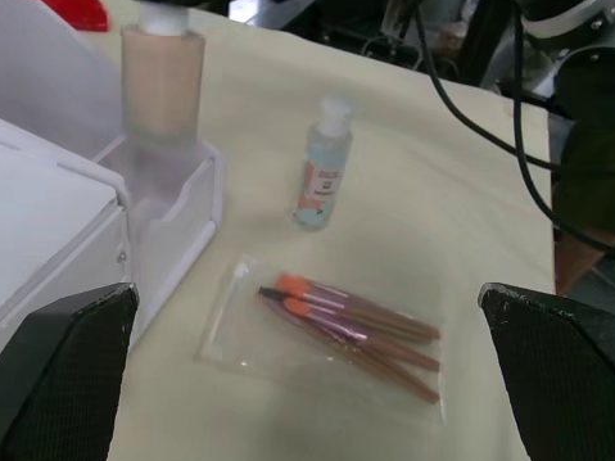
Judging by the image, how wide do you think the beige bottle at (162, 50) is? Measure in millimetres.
about 43 millimetres
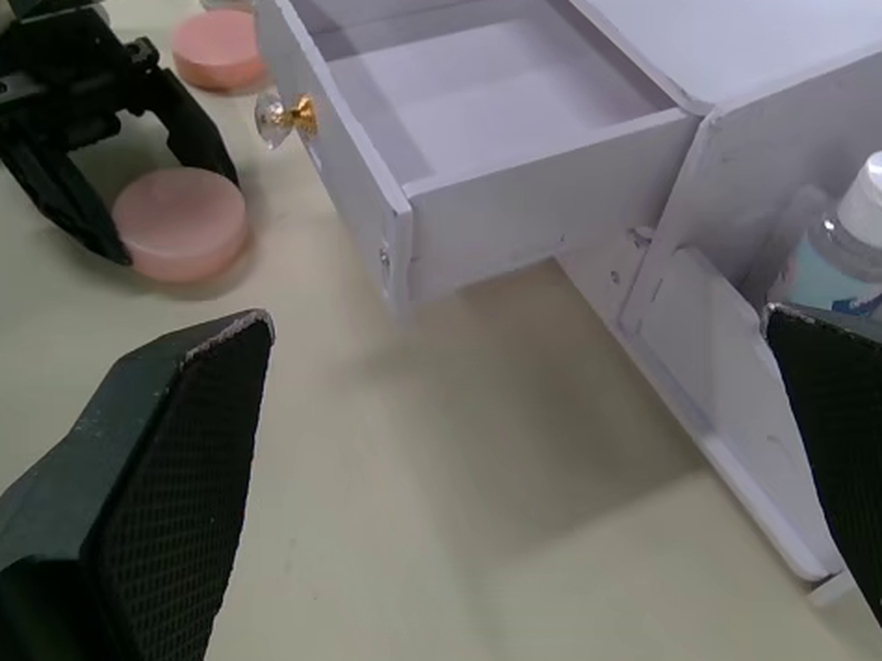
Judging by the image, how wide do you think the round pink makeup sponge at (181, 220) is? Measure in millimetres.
about 51 millimetres
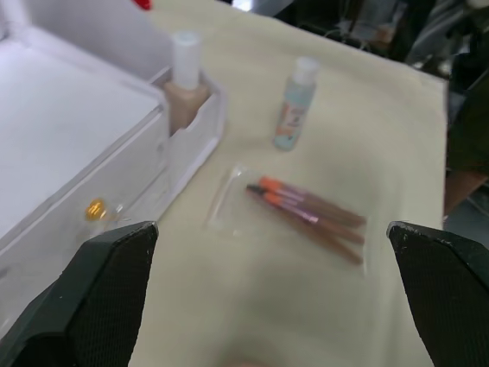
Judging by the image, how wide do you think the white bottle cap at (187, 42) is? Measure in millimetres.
about 24 millimetres
